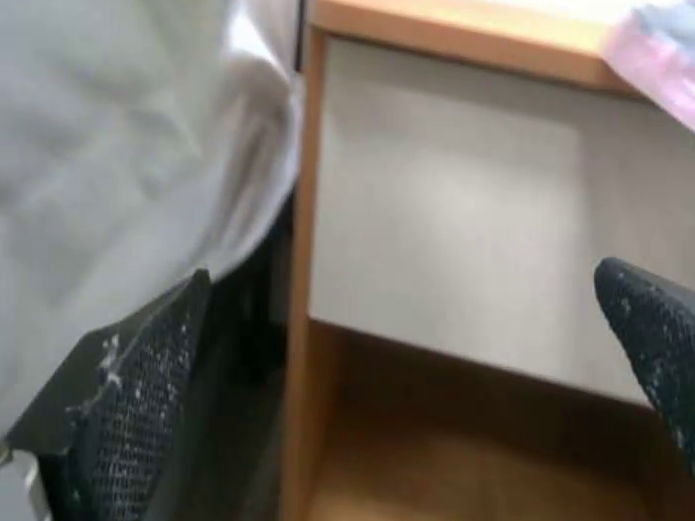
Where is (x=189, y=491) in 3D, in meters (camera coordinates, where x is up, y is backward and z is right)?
(-0.198, -0.563, -0.181)

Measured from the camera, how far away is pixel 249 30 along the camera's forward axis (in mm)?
356

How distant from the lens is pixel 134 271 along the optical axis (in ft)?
0.78

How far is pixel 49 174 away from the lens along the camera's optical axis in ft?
0.43

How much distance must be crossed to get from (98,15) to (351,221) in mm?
208

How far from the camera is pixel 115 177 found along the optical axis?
0.15 meters

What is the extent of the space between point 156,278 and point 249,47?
0.16 metres

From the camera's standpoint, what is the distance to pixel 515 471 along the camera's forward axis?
0.56 meters

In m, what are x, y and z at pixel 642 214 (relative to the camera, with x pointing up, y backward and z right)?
(0.021, -0.285, 0.179)

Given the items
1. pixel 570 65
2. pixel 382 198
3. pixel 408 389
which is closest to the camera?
pixel 570 65

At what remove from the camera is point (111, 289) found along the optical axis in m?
0.22

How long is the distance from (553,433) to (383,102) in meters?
0.47

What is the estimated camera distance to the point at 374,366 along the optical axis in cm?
66.1

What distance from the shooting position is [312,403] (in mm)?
424

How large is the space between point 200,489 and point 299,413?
25.3 centimetres

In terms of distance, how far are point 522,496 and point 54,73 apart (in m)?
0.55

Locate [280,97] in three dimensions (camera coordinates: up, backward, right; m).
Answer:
(0.113, -0.443, -0.061)

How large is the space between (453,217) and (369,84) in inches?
3.24

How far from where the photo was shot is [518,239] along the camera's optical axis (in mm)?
304

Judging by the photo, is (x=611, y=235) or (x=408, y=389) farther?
(x=408, y=389)

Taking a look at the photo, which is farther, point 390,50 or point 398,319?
point 398,319

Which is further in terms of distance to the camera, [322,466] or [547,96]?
[322,466]

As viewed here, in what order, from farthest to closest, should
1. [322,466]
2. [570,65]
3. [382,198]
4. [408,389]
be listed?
1. [408,389]
2. [322,466]
3. [382,198]
4. [570,65]
